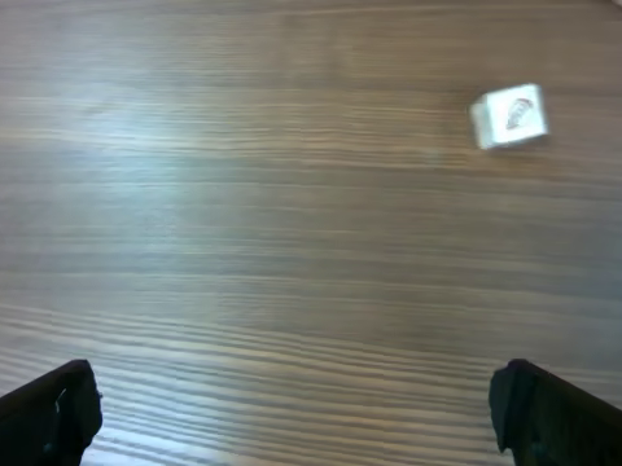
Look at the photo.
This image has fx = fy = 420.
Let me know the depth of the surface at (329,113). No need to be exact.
Roughly 29cm from the viewpoint.
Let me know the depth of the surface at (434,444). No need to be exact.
Roughly 29cm from the viewpoint.
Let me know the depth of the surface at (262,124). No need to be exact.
Roughly 30cm from the viewpoint.
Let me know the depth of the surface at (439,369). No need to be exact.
Roughly 29cm from the viewpoint.
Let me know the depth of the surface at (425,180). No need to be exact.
Roughly 29cm from the viewpoint.
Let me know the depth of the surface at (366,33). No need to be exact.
Roughly 29cm from the viewpoint.
